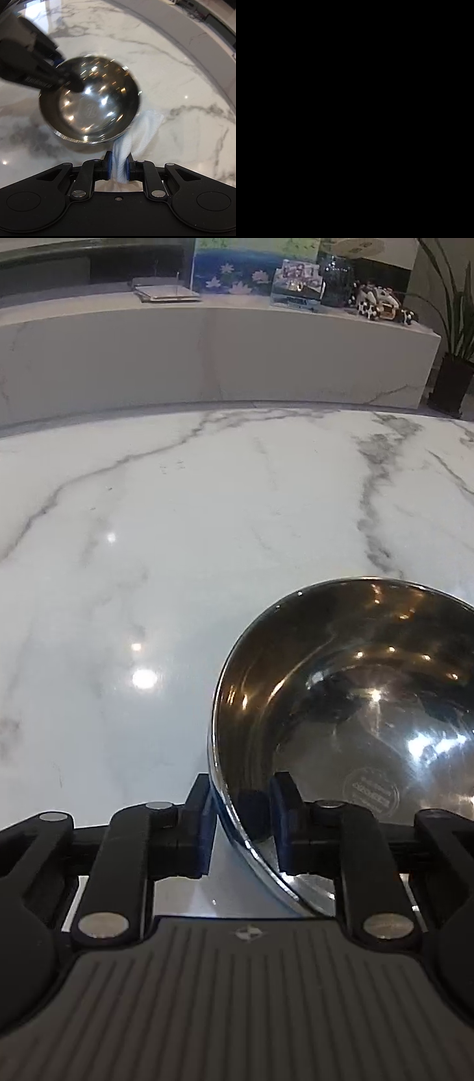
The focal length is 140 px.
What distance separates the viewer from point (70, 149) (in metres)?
0.199

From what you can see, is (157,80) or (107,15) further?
(107,15)

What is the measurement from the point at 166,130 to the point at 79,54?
25.0 cm

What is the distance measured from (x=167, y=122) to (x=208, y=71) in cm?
121.1

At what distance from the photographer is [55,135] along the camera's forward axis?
0.202 meters

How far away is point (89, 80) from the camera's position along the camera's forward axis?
0.185 m

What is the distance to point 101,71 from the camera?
180mm

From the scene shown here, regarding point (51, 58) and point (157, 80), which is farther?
point (157, 80)

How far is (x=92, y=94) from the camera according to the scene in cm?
18.8

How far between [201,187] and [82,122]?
155 mm

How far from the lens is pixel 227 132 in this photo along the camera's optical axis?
282 mm

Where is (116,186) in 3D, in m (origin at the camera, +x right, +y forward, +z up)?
(-0.002, 0.183, -0.101)

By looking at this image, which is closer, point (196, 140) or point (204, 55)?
point (196, 140)

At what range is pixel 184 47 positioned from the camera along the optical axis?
1.119 metres

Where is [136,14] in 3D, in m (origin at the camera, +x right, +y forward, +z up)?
(0.210, 1.255, 1.218)

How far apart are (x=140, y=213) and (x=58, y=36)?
1.320 feet

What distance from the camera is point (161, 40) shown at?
369 millimetres

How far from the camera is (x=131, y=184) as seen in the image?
187mm

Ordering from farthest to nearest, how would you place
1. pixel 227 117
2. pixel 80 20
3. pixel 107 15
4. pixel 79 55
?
pixel 107 15 > pixel 80 20 > pixel 227 117 > pixel 79 55

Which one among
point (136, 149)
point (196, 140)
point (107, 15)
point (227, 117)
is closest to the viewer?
point (136, 149)

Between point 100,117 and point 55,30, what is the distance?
0.326m

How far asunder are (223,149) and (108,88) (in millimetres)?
309

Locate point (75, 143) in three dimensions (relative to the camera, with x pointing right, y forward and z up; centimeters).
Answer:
(-6.7, 20.4, -4.0)
